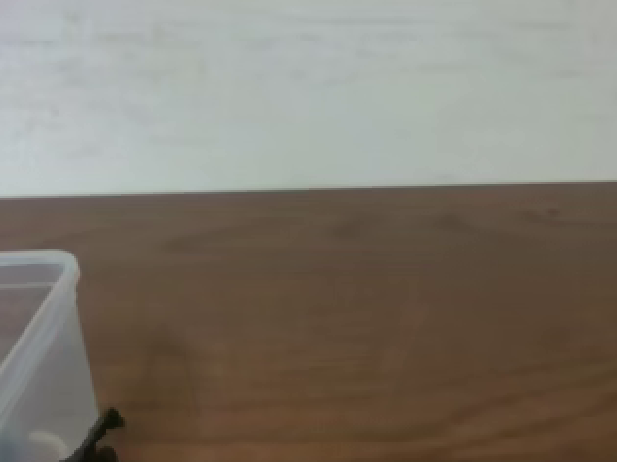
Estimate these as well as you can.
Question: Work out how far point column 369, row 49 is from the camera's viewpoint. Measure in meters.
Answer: about 0.569 m

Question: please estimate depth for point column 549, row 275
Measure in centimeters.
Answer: about 45.9 cm

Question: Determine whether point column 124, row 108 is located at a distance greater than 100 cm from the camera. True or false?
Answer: false

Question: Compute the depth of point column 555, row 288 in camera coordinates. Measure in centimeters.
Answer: about 44.1 cm

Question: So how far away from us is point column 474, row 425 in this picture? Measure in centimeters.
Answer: about 33.0 cm

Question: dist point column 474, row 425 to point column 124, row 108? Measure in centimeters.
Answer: about 43.0 cm

